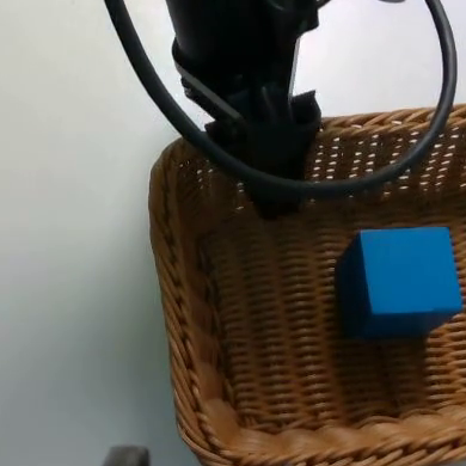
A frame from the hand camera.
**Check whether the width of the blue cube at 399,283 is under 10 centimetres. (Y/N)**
Y

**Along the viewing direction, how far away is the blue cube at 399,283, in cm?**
39.3 centimetres

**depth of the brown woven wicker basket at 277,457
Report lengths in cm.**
35.4 centimetres

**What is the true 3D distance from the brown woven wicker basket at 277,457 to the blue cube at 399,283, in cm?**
11.8 centimetres

